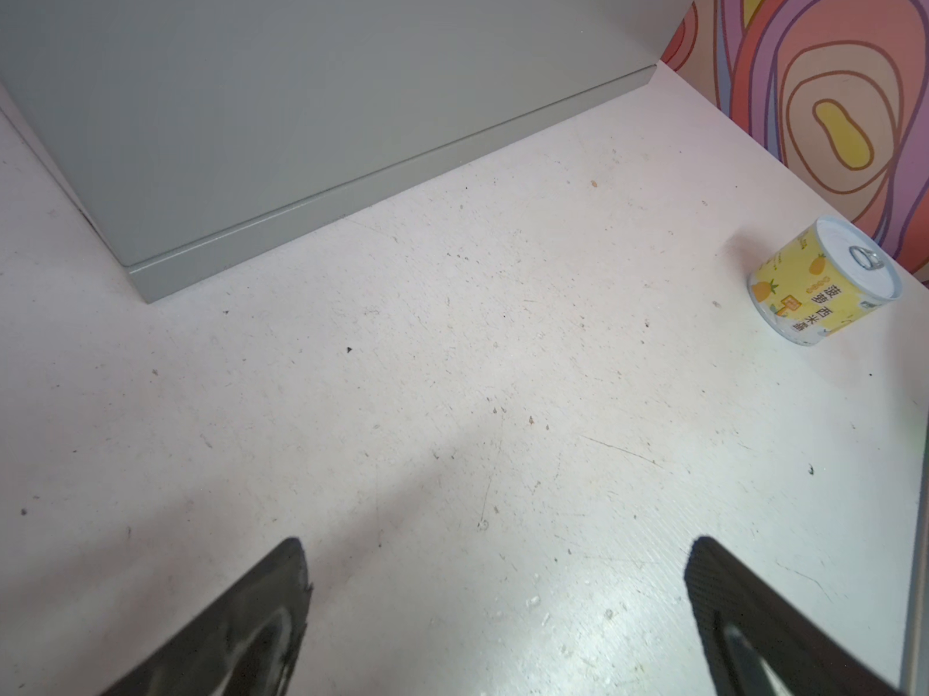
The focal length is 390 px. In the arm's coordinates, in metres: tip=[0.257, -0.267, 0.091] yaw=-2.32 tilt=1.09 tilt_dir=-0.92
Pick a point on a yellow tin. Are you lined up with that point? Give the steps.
Yellow tin: at (831, 276)
Going straight down, the gripper lands at: (431, 590)
Error right in the picture: about 0.257 m
Error up in the picture: about 0.176 m
Picture right, in the arm's axes = (cos(yaw), sin(yaw)) = (cos(-2.32), sin(-2.32)) = (-0.681, -0.732)
Picture up, in the arm's axes = (-sin(yaw), cos(yaw)) = (0.732, -0.681)
Move = error right * picture right + error up * picture up = 0.257 * (-0.681, -0.732) + 0.176 * (0.732, -0.681) = (-0.046, -0.308) m
Target = tip + move = (0.257, -0.267) + (-0.046, -0.308) = (0.211, -0.575) m
Distance to move = sqrt((-0.046)^2 + (-0.308)^2) = 0.311 m
Lined up (within 0.02 m)? 0.311 >= 0.02, so no
